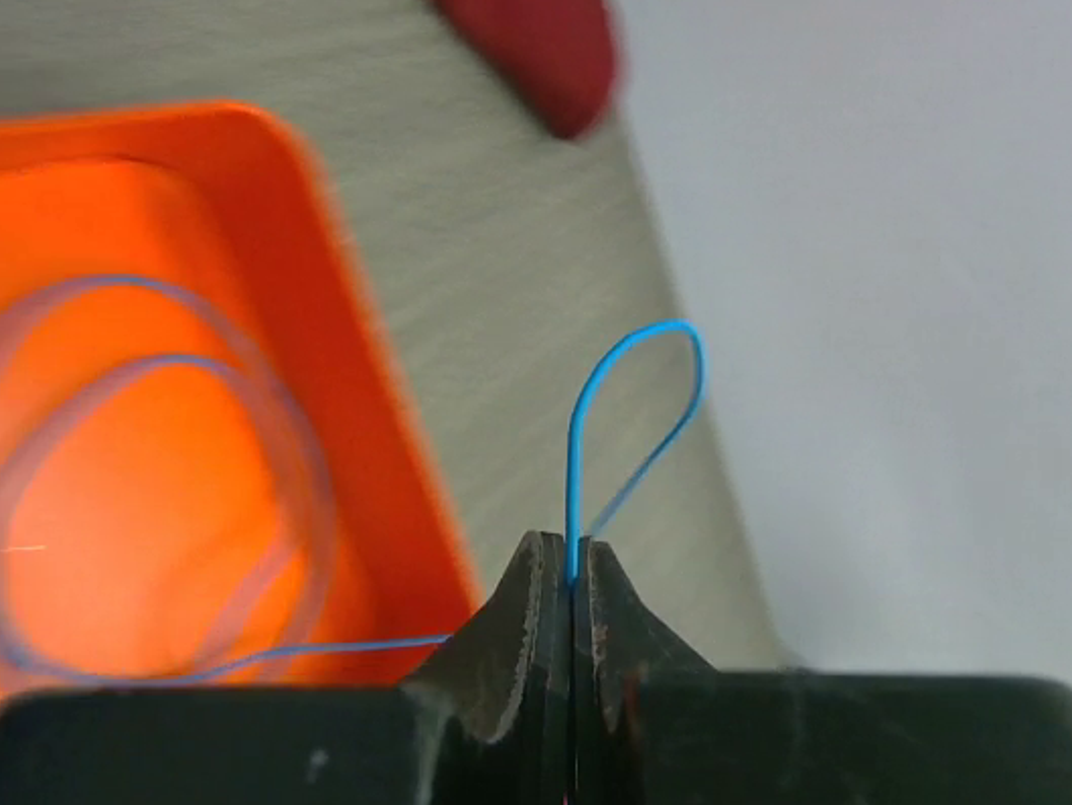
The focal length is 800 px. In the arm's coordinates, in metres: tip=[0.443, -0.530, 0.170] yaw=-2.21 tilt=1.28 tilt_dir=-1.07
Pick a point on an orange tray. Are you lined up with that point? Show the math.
Orange tray: at (148, 514)
Where the gripper would land if lowered vertically: (178, 565)
Error right in the picture ≈ -0.009 m
Error up in the picture ≈ 0.014 m
Picture right, in the arm's axes = (cos(yaw), sin(yaw)) = (cos(-2.21), sin(-2.21)) = (-0.597, -0.803)
Picture up, in the arm's axes = (-sin(yaw), cos(yaw)) = (0.803, -0.597)
Move = error right · picture right + error up · picture up = -0.009 · (-0.597, -0.803) + 0.014 · (0.803, -0.597) = (0.017, -0.001) m
New position = tip + move = (0.443, -0.530) + (0.017, -0.001) = (0.460, -0.531) m
Distance to move = √(0.017² + (-0.001)²) = 0.017 m
Lined up (within 0.02 m)? 0.017 < 0.02, so yes
